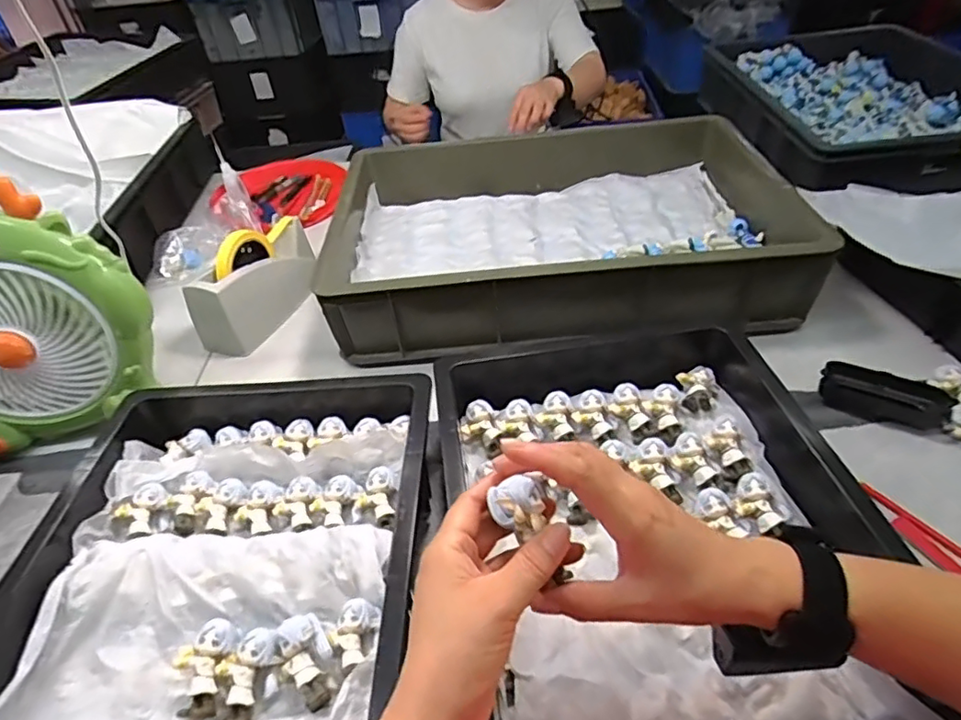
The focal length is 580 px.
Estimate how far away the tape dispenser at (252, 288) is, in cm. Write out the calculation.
Opposite edges: (198, 336), (305, 232)
Actual span ≈ 20.1 cm
Span in the image = √((305 - 198)² + (336 - 232)²) = 149 px
Distance = focal length × actual span / span in the image = 580 × 20.1 / 149 = 78.2 cm
